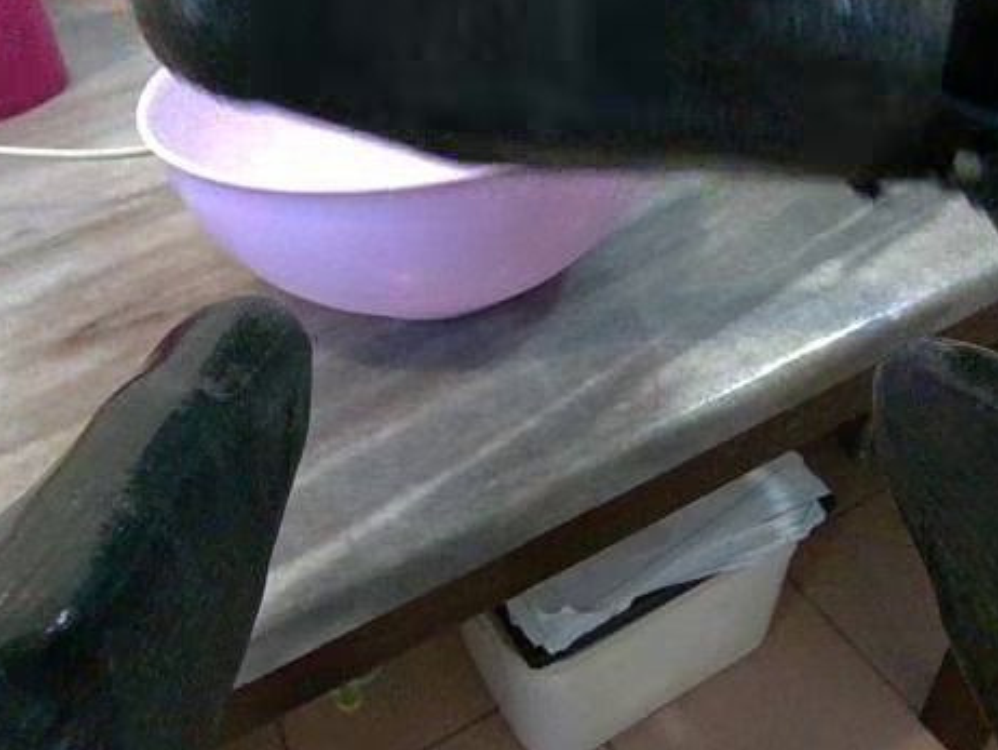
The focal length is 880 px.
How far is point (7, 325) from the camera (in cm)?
25.7
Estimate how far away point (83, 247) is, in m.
0.290
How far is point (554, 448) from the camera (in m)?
0.203
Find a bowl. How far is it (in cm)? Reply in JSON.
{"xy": [355, 219], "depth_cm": 19.3}
